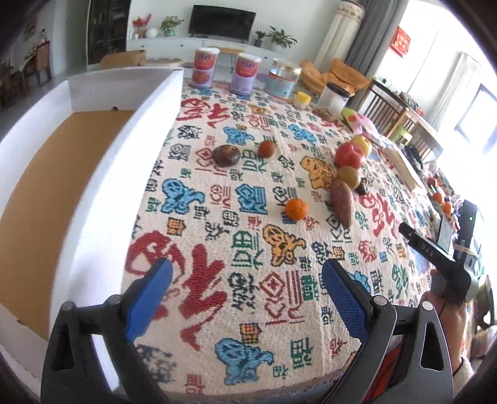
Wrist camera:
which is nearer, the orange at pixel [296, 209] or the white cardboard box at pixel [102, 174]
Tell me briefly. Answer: The white cardboard box sits closer.
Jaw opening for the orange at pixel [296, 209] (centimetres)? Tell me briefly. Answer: Something like 3.4 centimetres.
